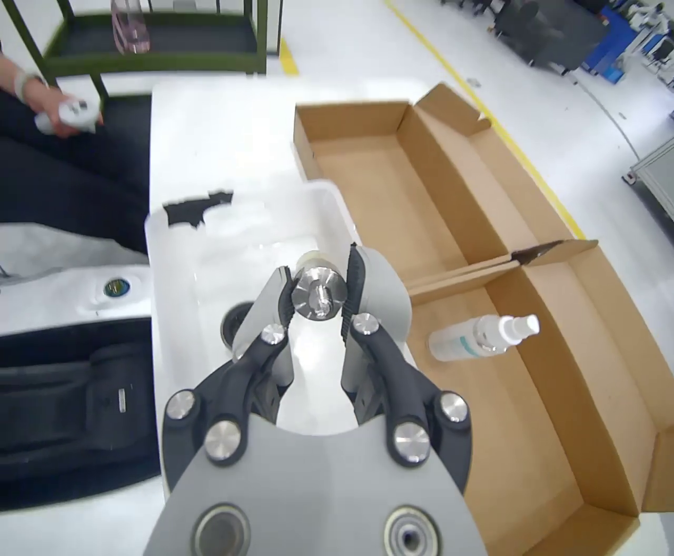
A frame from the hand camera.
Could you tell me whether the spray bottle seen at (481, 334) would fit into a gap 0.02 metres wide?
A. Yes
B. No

B.

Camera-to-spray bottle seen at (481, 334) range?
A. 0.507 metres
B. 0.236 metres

B.

